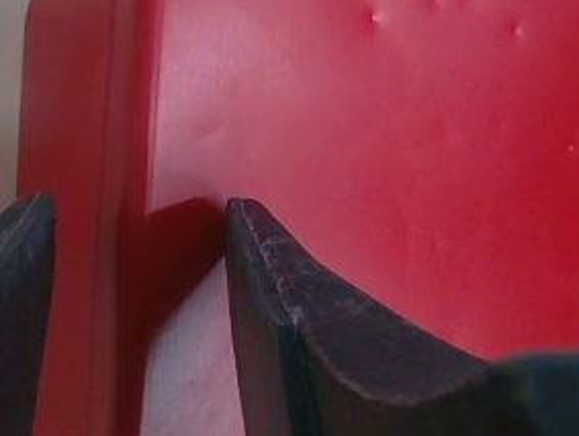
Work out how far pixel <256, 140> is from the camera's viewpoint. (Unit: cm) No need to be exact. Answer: roughly 15 centimetres
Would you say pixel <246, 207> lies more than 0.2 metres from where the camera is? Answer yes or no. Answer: no
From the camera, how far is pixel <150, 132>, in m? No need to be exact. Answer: roughly 0.14 metres
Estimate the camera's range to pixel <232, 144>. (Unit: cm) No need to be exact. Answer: roughly 15 centimetres
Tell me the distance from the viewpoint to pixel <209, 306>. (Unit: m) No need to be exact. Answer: roughly 0.15 metres
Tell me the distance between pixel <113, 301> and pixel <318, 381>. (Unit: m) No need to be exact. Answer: roughly 0.08 metres
